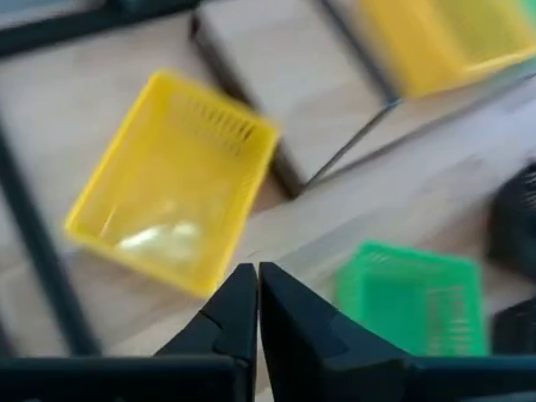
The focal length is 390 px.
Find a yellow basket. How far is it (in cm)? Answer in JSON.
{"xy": [159, 213], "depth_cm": 33.4}
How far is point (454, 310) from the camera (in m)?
0.335
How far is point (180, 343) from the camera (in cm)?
6.2
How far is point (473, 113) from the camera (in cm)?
46.2
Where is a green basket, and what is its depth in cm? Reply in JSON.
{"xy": [409, 288], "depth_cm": 36.9}
